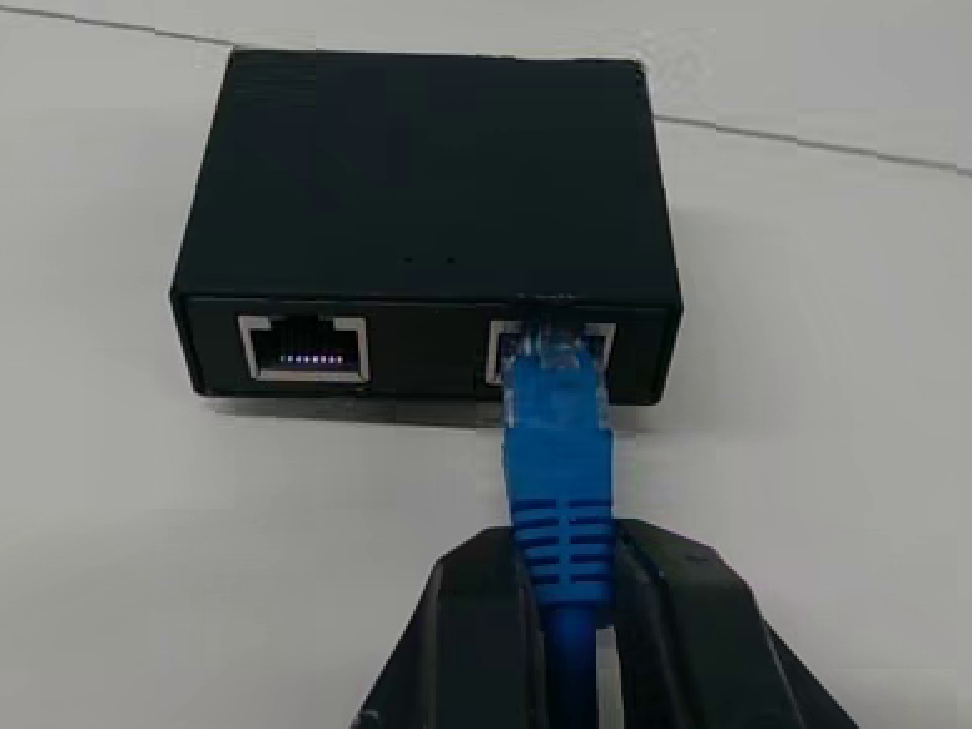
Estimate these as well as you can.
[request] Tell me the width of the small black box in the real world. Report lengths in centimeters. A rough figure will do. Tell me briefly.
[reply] Approximately 6 cm.
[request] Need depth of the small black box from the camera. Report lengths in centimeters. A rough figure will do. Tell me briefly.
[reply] 12 cm, roughly.
